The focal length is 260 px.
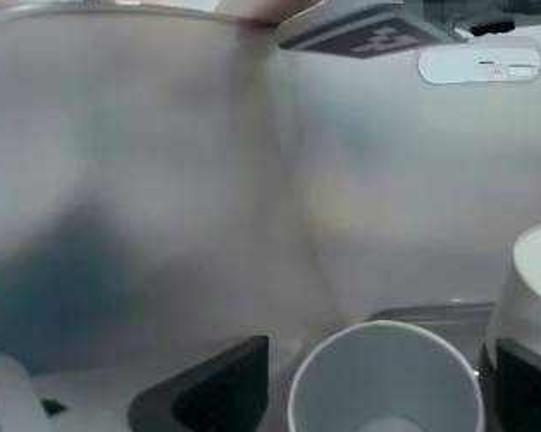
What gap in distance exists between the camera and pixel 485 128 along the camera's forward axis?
355 millimetres

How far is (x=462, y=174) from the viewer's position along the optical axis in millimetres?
406

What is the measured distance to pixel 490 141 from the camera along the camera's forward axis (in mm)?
356

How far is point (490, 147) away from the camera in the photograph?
14.11 inches

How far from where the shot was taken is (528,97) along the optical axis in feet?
0.94

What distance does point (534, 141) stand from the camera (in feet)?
0.99

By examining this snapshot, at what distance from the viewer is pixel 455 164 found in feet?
1.34
